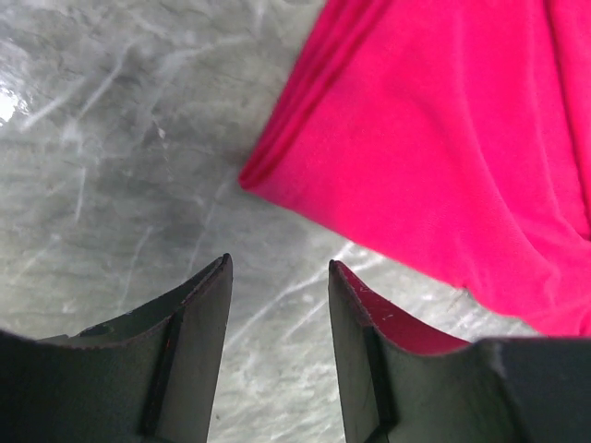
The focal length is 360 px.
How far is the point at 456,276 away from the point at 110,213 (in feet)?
0.724

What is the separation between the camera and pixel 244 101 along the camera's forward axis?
0.131 meters

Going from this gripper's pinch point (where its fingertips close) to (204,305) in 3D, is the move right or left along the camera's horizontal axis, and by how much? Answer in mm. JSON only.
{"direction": "left", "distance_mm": 20}

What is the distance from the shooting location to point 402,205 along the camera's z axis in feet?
0.627

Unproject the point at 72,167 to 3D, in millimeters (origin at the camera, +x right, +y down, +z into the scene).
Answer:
(-72, -18, 117)

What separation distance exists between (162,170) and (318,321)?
0.134 m

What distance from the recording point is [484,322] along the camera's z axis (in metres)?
0.336

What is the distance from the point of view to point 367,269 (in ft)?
0.705

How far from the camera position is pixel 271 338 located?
0.207 meters

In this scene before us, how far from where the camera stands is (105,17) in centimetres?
10.1

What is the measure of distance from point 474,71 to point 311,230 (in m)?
0.106

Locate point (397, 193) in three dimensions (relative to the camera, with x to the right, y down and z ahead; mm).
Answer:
(53, -16, 185)

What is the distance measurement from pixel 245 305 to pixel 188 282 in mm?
76

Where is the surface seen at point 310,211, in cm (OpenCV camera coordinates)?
(0.8, -0.5, 16.6)

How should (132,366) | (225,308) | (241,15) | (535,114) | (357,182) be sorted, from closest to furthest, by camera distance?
(132,366), (241,15), (225,308), (357,182), (535,114)

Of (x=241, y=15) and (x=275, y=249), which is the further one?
(x=275, y=249)

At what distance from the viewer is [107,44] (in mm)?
104

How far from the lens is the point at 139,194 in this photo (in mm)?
131

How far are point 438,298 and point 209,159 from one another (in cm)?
21.2

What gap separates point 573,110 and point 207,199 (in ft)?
0.731

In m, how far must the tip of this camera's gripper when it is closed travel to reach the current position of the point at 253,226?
0.024

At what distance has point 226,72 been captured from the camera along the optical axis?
123 millimetres

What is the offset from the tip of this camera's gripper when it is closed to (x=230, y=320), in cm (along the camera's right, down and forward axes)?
(-2.7, 3.2, 3.6)

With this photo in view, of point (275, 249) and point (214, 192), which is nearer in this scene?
point (214, 192)

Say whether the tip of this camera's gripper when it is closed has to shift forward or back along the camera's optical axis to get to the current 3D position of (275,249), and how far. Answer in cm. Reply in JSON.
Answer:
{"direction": "forward", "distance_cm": 2.5}

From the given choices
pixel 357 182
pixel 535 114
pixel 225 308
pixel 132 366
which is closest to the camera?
pixel 132 366

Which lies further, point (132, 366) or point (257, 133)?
point (257, 133)
